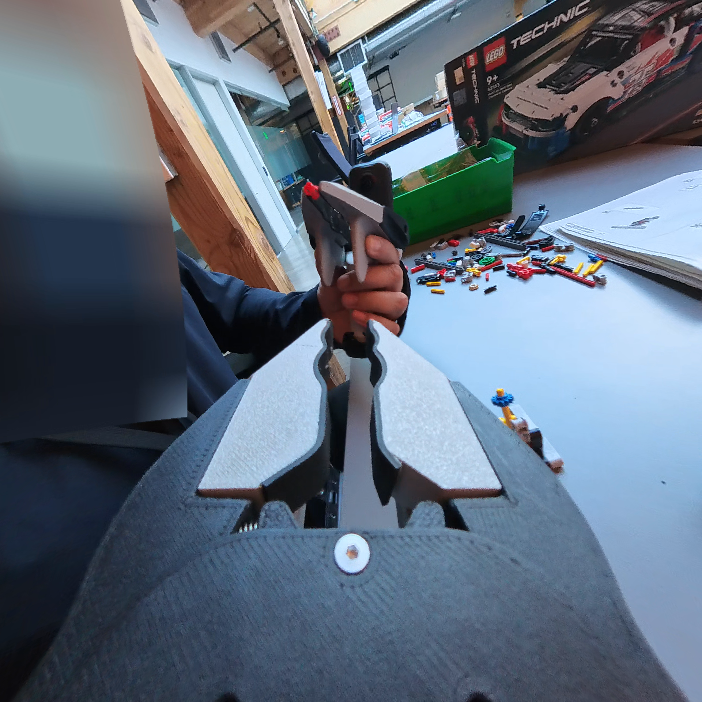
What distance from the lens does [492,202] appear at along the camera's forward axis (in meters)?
0.548

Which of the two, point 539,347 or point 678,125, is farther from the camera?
point 678,125

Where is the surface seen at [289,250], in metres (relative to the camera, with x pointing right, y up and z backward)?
(-0.965, 1.579, -4.615)

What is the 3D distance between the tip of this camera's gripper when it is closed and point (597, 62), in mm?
771

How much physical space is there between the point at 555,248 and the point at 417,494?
1.483 feet

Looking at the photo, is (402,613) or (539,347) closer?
(402,613)

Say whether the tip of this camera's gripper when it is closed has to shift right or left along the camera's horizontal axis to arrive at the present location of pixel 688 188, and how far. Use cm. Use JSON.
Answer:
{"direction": "right", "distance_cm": 43.3}

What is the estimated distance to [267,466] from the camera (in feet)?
0.223

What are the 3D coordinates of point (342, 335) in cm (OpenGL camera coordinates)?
(-0.9, 1.6, -31.9)

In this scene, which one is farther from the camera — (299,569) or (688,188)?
(688,188)

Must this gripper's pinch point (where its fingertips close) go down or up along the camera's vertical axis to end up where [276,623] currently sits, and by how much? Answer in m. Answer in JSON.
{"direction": "down", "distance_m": 0.053}

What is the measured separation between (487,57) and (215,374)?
798 millimetres

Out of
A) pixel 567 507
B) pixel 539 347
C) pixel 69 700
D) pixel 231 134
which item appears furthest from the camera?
pixel 231 134

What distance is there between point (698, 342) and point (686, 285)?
3.22 inches

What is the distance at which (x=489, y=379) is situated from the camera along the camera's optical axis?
0.279 meters

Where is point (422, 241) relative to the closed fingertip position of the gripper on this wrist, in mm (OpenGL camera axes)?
(151, 216, -465)

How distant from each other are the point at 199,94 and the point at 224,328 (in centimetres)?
494.4

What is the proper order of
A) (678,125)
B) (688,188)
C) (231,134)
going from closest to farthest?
(688,188) < (678,125) < (231,134)

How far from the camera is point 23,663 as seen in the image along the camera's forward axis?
0.170m

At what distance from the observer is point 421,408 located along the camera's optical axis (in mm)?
85

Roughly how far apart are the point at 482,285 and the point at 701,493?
29.8 cm

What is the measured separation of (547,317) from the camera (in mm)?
311

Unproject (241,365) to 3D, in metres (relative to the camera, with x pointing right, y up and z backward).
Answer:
(-0.196, -0.026, -0.528)

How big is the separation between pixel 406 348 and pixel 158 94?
105.7cm

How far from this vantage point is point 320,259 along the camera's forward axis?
238mm

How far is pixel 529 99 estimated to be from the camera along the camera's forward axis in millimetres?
607

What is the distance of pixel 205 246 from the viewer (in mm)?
979
